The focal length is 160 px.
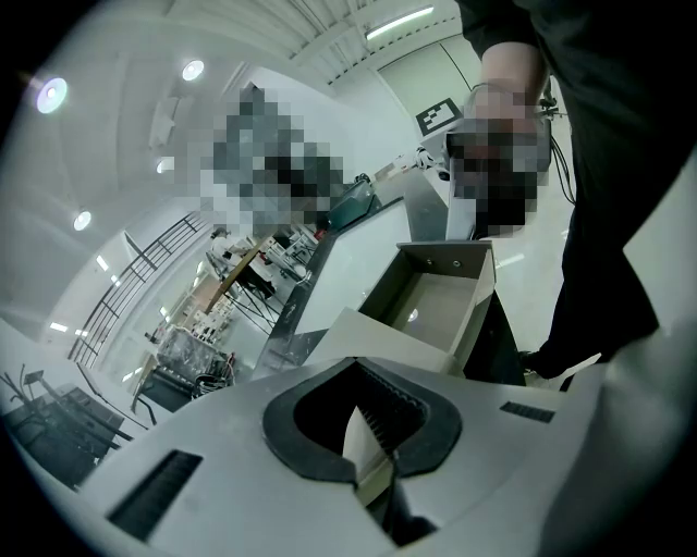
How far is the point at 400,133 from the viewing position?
3.054 meters

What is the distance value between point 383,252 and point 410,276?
171 mm

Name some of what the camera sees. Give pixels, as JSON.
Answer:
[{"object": "box", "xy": [361, 426]}]

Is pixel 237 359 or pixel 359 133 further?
pixel 359 133

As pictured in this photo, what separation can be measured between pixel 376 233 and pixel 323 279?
201mm

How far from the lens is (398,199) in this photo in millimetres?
508

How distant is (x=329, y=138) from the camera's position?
3.381 m

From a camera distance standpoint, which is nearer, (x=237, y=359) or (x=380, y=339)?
(x=380, y=339)

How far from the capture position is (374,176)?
3983 millimetres

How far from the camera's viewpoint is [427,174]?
9.312ft

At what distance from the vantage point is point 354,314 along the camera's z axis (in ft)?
0.504

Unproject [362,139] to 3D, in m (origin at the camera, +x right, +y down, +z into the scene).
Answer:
(0.272, -3.413, 3.328)

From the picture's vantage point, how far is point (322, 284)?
0.452 m

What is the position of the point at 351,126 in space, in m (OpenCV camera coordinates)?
(0.003, -3.657, 3.118)

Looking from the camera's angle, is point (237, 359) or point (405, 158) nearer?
point (237, 359)

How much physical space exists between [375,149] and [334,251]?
431.3 cm

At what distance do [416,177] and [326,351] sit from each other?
665 millimetres

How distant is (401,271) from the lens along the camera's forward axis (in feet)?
0.661
